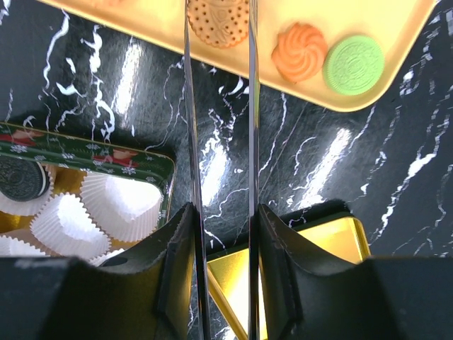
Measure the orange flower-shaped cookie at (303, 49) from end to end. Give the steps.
True span ≈ 3.8 cm
Opposite edges: (277, 67), (322, 37)
Apparent span = √((322 − 277)² + (67 − 37)²) = 54 px
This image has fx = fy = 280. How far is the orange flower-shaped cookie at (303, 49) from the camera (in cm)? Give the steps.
Distance = focal length × true span / apparent span = 280 × 3.8 / 54 = 19.7 cm
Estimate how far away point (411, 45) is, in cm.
20.5
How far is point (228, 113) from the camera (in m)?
0.24
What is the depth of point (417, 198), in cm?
27.4
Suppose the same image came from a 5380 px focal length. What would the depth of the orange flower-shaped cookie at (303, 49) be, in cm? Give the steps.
Distance = focal length × true span / apparent span = 5380 × 3.8 / 54 = 378.6 cm
